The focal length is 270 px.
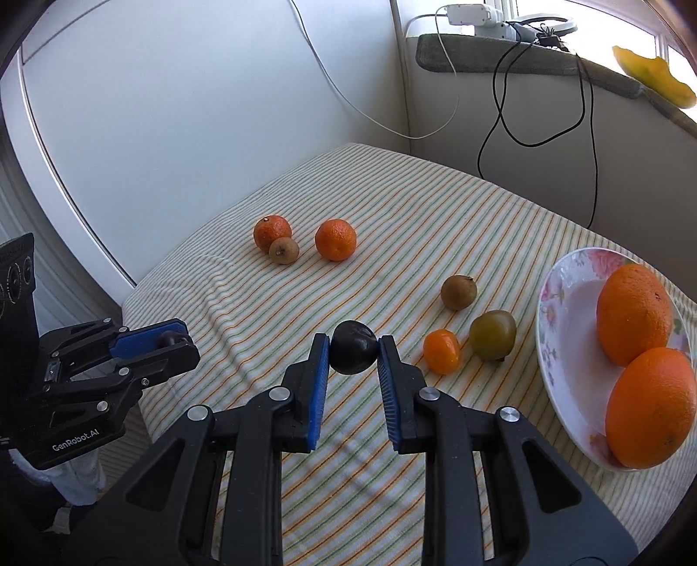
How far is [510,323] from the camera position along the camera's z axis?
0.142 meters

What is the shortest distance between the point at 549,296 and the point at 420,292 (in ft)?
0.324

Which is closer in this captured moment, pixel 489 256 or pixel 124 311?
pixel 489 256

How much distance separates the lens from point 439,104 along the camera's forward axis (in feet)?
1.420

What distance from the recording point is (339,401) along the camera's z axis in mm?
154

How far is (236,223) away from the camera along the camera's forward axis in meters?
0.320

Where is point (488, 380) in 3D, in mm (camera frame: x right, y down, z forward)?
(88, 67, 145)

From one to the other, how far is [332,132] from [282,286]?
0.322 metres

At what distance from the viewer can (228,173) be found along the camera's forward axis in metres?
0.337

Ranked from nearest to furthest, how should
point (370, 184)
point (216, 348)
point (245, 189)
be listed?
point (216, 348) → point (370, 184) → point (245, 189)

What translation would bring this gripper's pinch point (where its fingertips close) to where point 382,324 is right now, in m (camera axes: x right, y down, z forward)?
(0.022, -0.001, 0.061)

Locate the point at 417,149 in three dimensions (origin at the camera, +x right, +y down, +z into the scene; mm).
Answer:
(154, -288, 553)

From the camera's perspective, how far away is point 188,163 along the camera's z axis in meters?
0.287

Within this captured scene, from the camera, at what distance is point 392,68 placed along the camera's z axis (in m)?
0.420

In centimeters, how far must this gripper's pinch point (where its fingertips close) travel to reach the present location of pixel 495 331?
8.7

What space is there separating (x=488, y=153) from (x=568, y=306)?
393 mm

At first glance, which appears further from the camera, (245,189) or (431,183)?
(245,189)

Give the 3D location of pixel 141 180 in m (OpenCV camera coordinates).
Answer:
(-0.267, -0.121, 0.249)

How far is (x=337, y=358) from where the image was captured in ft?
0.365

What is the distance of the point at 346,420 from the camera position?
145 mm

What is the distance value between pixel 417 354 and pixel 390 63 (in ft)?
1.757

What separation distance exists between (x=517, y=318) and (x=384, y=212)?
0.172 m

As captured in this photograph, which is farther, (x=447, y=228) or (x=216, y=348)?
(x=447, y=228)

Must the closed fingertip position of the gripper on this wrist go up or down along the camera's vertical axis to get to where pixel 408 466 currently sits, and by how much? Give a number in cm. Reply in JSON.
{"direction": "down", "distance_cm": 7.1}

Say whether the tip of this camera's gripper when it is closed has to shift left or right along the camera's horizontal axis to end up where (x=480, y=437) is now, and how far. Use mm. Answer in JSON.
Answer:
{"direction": "right", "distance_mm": 36}

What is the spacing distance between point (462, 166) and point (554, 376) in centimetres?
49.0

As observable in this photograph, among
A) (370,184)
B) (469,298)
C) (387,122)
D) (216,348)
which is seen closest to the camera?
(469,298)
